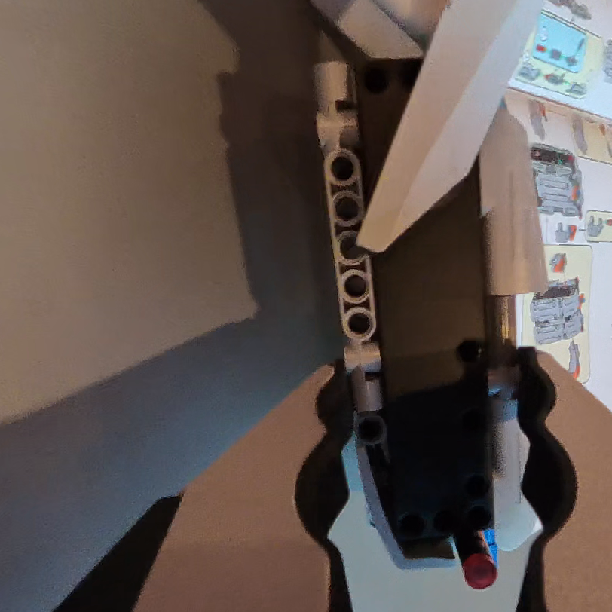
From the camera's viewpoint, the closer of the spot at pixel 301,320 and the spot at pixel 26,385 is the spot at pixel 26,385.
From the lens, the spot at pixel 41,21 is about 15.3 centimetres away.
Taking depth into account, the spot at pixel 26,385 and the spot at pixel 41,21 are 7.5 centimetres apart.
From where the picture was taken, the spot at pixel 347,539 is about 18.3 centimetres away.
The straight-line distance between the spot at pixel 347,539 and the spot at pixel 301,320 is 6.9 centimetres.
